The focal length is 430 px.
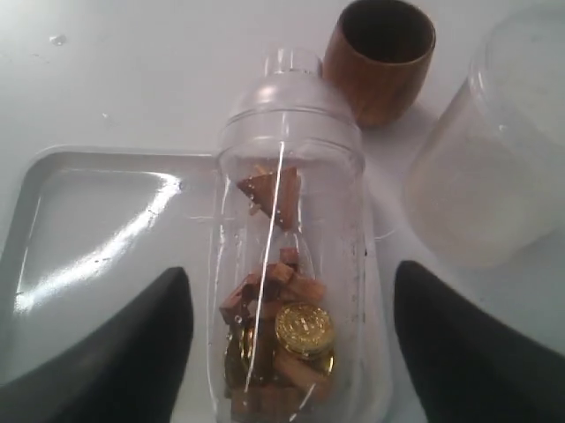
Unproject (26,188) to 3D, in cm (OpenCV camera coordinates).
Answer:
(-17.1, -0.2, 29.3)

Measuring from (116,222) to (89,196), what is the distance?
0.028 m

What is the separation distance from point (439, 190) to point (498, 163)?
0.179ft

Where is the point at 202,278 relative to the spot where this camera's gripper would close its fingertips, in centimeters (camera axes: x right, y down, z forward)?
(-5.2, 2.3, 16.0)

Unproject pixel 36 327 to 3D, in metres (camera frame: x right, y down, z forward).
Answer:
(-0.143, 0.080, 0.257)

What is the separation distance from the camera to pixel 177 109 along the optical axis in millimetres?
342

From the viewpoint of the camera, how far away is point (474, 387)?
0.075m

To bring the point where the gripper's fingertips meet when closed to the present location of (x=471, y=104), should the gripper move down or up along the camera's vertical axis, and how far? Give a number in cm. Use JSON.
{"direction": "up", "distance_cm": 7.8}

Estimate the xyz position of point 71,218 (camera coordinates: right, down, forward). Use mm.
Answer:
(-140, 18, 292)

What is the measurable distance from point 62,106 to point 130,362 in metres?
0.307

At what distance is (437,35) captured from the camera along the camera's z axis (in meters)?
0.414

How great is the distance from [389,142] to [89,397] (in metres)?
0.312

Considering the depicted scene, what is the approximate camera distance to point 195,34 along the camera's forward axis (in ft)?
1.258

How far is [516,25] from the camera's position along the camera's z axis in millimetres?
229

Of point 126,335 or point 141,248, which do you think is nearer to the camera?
point 126,335

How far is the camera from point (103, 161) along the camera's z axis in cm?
31.2

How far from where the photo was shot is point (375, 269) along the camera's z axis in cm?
29.3

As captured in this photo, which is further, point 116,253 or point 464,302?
point 116,253

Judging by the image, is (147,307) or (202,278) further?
(202,278)

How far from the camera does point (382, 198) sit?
0.321 meters

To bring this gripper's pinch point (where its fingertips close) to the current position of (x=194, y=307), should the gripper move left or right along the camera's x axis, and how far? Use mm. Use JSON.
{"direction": "left", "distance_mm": 55}

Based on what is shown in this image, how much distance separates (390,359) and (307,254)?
0.081 m

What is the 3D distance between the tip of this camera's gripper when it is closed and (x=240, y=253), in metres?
0.173

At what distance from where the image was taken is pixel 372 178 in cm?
32.8

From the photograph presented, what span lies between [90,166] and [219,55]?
144 mm
